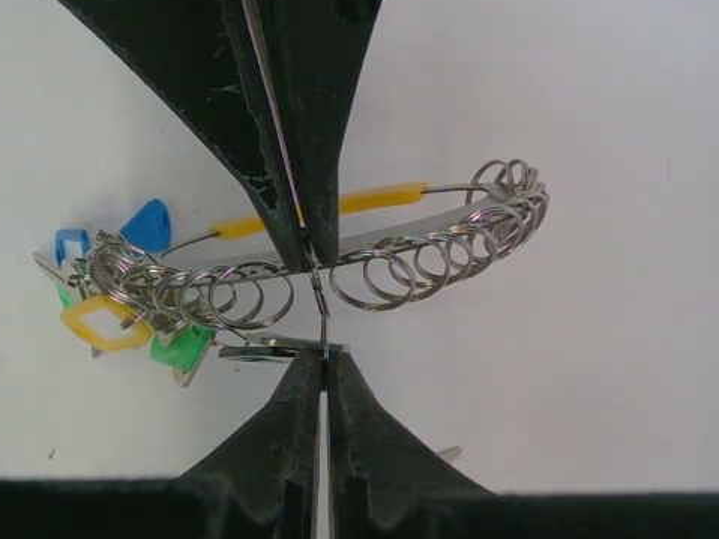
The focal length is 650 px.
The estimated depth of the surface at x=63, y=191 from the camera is 254 millimetres.
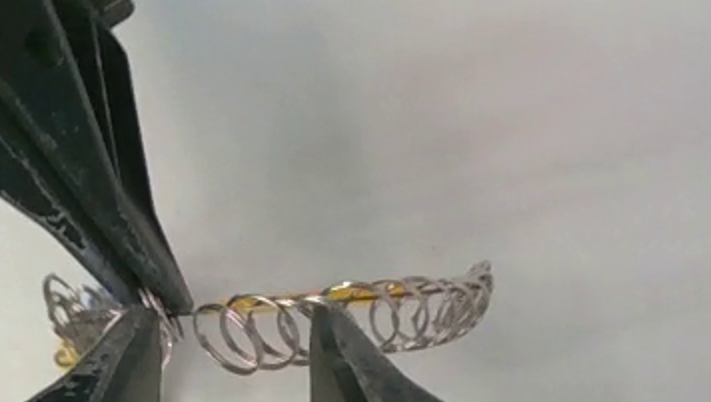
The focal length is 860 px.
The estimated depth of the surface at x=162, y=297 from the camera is 222 millimetres.
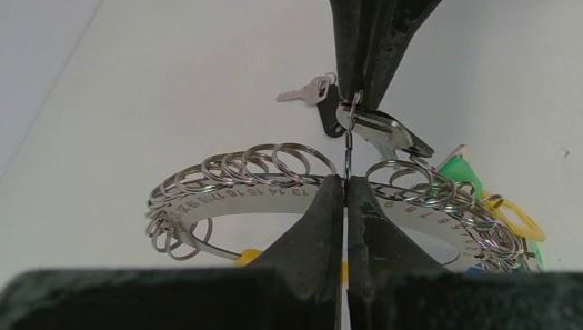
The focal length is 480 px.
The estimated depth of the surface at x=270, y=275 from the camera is 38 millimetres.
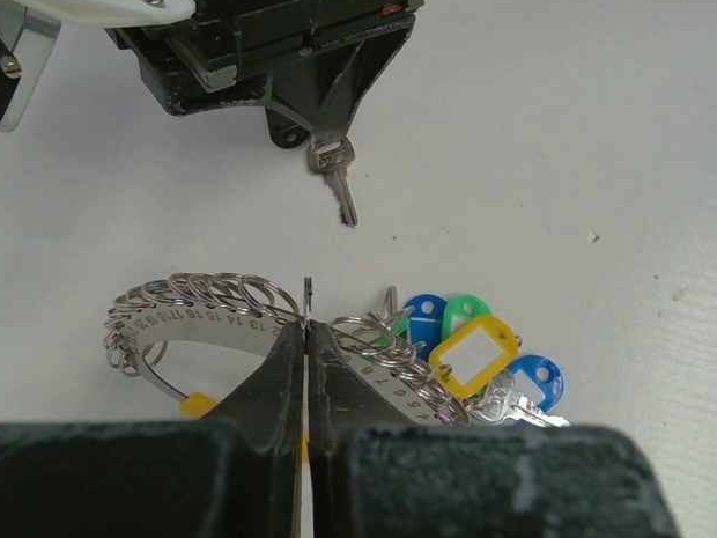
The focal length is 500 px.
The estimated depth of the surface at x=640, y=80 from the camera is 244 millimetres.
